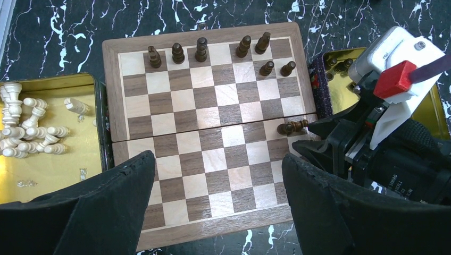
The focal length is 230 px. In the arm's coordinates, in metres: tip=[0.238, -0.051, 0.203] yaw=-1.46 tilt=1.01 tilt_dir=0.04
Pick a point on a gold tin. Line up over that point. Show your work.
Gold tin: at (53, 175)
Spot straight below the gripper: (205, 158)
Error right in the image ≈ -0.206 m
Error up in the image ≈ -0.024 m
Image right, in the arm's axes = (cos(yaw), sin(yaw)) = (cos(-1.46), sin(-1.46)) = (0.111, -0.994)
Image up, in the arm's axes = (-sin(yaw), cos(yaw)) = (0.994, 0.111)
Move = error right × image right + error up × image up = -0.206 × (0.111, -0.994) + (-0.024) × (0.994, 0.111) = (-0.047, 0.202) m
Target = tip + move = (0.238, -0.051) + (-0.047, 0.202) = (0.191, 0.151) m
Length of the move = √((-0.047)² + 0.202²) = 0.207 m
Lined up before the move (within 0.02 m)? 0.207 ≥ 0.02, so no
